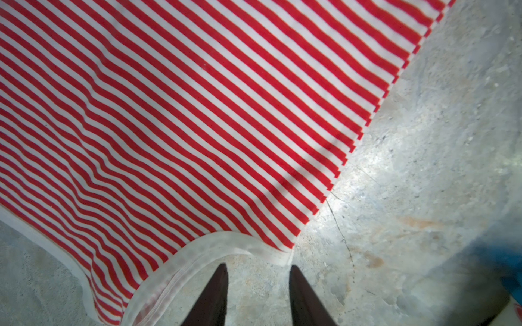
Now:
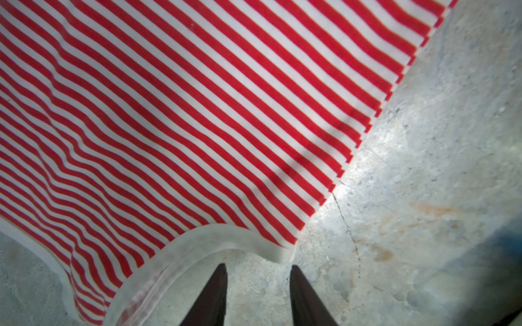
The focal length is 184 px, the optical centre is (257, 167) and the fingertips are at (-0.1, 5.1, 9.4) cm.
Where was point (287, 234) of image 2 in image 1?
[285, 240]
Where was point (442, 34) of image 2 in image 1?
[418, 78]
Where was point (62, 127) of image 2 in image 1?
[91, 147]
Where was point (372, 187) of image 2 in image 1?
[363, 202]
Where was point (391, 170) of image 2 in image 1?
[380, 187]
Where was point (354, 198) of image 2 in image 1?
[348, 211]
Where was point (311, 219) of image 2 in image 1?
[310, 229]
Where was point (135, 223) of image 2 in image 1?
[151, 231]
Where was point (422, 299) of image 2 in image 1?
[410, 303]
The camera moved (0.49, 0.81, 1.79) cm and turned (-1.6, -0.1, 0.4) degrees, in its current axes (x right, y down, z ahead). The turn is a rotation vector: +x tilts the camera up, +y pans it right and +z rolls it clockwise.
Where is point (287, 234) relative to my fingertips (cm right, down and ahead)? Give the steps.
Match in image 1: (285, 240)
Lens distortion: small
Corrected for the turn = (285, 240) rotated by (1.6, 0.1, -0.4) degrees = (286, 234)
Disparity in x = 286 - 287 = -1 px, too small to triangulate
Depth ≈ 12.9 cm
Right of the camera ≈ 2.1 cm
Down from the camera ≈ 4.4 cm
Offset = (right, down, depth) - fingertips = (2.1, 4.4, 12.9) - (-0.1, 5.1, 9.4) = (2.2, -0.7, 3.5) cm
Would the fingertips close on that exact spot? no
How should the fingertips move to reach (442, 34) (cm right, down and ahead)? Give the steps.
Match in image 1: (418, 78)
Lens distortion: small
Corrected for the turn = (418, 78) rotated by (1.6, 0.1, -0.4) degrees = (420, 70)
Disparity in y = 70 - 34 = 36 px
Pixels from centre = 70 - 167 = -97 px
Depth = (focal length · move down - pixels from centre · move ahead) / disparity = (184 · 0.81 - (-97) · 1.79) / 36 = (149.04 - (-173.63)) / 36 = 322.67 / 36 = 9.0 cm
Right of the camera ≈ 9.1 cm
Down from the camera ≈ -6.1 cm
Offset = (right, down, depth) - fingertips = (9.1, -6.1, 9.0) - (-0.1, 5.1, 9.4) = (9.2, -11.2, -0.4) cm
Would the fingertips close on that exact spot? no
